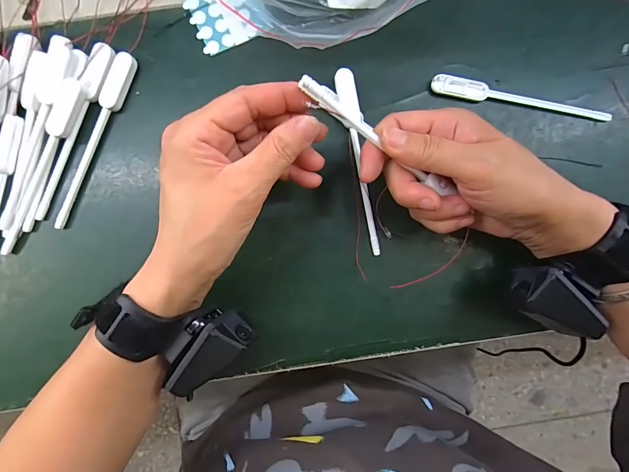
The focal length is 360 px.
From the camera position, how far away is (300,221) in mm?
286

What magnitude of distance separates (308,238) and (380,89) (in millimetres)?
132

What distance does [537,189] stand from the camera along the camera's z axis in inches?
7.96

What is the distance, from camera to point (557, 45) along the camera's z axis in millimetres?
287

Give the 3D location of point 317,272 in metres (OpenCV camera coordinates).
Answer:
(0.002, 0.029, 0.284)

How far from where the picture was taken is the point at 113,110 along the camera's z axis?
27.9 centimetres

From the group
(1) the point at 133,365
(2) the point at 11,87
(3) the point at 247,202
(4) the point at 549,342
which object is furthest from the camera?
(4) the point at 549,342

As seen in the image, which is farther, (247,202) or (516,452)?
(516,452)

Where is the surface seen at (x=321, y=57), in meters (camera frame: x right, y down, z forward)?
(0.006, -0.141, 0.280)

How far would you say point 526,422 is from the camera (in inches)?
40.71

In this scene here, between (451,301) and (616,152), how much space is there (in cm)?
18.1

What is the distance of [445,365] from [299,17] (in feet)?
1.38

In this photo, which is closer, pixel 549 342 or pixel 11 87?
pixel 11 87

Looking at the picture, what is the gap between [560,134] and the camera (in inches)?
11.21

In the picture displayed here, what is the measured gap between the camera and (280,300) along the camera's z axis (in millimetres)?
284

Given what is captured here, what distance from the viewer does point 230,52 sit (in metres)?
0.29

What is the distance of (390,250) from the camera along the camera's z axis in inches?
11.28

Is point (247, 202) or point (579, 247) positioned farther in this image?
point (579, 247)

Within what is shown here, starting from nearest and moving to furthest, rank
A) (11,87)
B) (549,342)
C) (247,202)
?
(247,202)
(11,87)
(549,342)

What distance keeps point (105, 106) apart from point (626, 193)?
41.9 cm

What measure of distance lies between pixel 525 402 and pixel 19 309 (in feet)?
3.94

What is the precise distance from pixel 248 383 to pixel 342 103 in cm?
34.8

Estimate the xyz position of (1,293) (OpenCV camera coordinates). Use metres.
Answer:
(-0.248, 0.046, 0.282)
